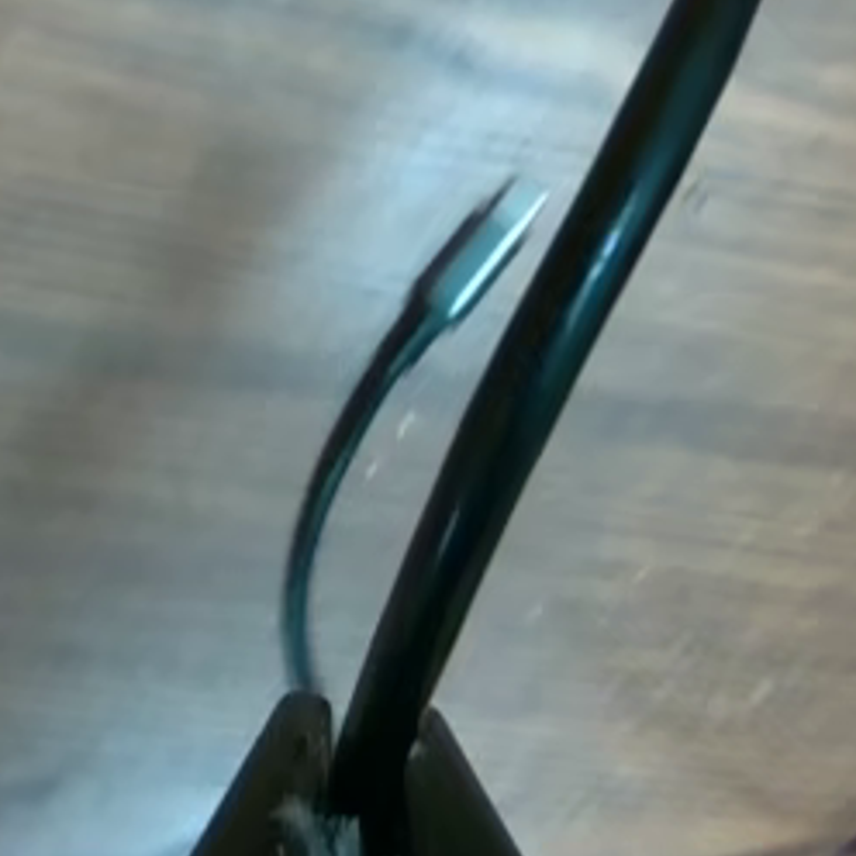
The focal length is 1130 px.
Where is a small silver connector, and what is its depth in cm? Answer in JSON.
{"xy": [464, 270], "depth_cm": 22.4}
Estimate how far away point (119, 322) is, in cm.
21.8
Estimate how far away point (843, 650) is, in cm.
24.3
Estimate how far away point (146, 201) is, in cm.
21.6
